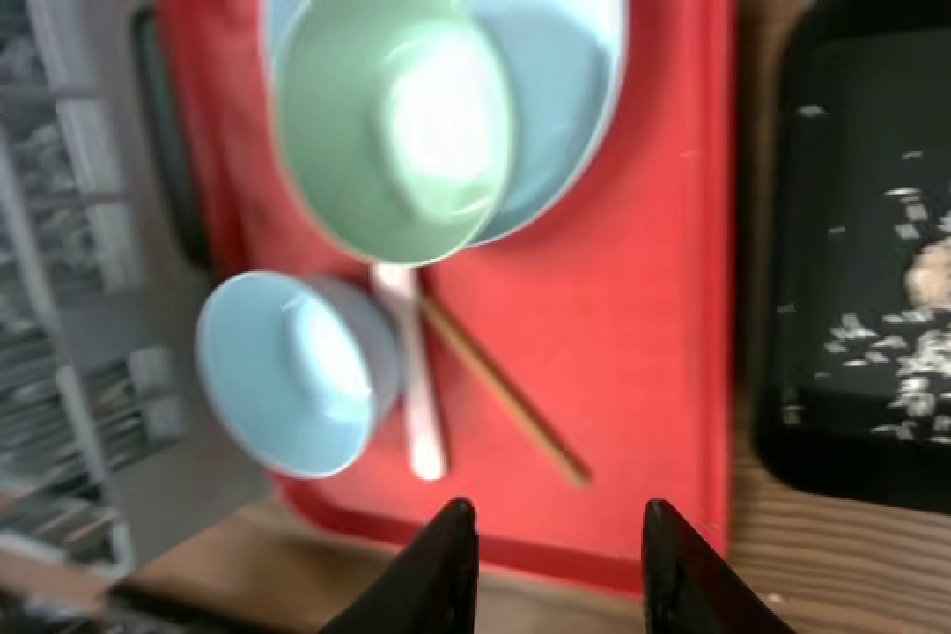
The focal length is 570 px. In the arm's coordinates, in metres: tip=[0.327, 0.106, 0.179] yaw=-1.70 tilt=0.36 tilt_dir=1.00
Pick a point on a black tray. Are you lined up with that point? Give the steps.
Black tray: pixel (893, 62)
Going straight down, the gripper lands at: (692, 287)
Gap right in the picture ≈ 0.070 m
Gap up in the picture ≈ 0.093 m
Picture right, in the arm's axes = (cos(yaw), sin(yaw)) = (cos(-1.70), sin(-1.70)) = (-0.129, -0.992)
Picture up, in the arm's axes = (-sin(yaw), cos(yaw)) = (0.992, -0.129)
Move = gap right × picture right + gap up × picture up = 0.070 × (-0.129, -0.992) + 0.093 × (0.992, -0.129) = (0.083, -0.081) m
Goal = tip + move = (0.327, 0.106) + (0.083, -0.081) = (0.410, 0.025) m
Length of the move = √(0.083² + (-0.081)²) = 0.116 m
Lined up (within 0.02 m)? 0.116 ≥ 0.02, so no
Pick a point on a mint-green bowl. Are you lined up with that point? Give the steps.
Mint-green bowl: pixel (393, 99)
Going straight down, the gripper lands at: (692, 287)
Gap right in the picture ≈ -0.151 m
Gap up in the picture ≈ 0.085 m
Picture right, in the arm's axes = (cos(yaw), sin(yaw)) = (cos(-1.70), sin(-1.70)) = (-0.129, -0.992)
Picture up, in the arm's axes = (-sin(yaw), cos(yaw)) = (0.992, -0.129)
Move = gap right × picture right + gap up × picture up = -0.151 × (-0.129, -0.992) + 0.085 × (0.992, -0.129) = (0.104, 0.139) m
Goal = tip + move = (0.327, 0.106) + (0.104, 0.139) = (0.431, 0.245) m
Length of the move = √(0.104² + 0.139²) = 0.174 m
Lined up (within 0.02 m)? 0.174 ≥ 0.02, so no
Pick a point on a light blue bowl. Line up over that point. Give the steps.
Light blue bowl: pixel (300, 361)
Going straight down, the gripper lands at: (692, 287)
Gap right in the picture ≈ -0.237 m
Gap up in the picture ≈ -0.066 m
Picture right, in the arm's axes = (cos(yaw), sin(yaw)) = (cos(-1.70), sin(-1.70)) = (-0.129, -0.992)
Picture up, in the arm's axes = (-sin(yaw), cos(yaw)) = (0.992, -0.129)
Move = gap right × picture right + gap up × picture up = -0.237 × (-0.129, -0.992) + (-0.066) × (0.992, -0.129) = (-0.035, 0.244) m
Goal = tip + move = (0.327, 0.106) + (-0.035, 0.244) = (0.292, 0.350) m
Length of the move = √((-0.035)² + 0.244²) = 0.246 m
Lined up before moving (within 0.02 m)? 0.246 ≥ 0.02, so no
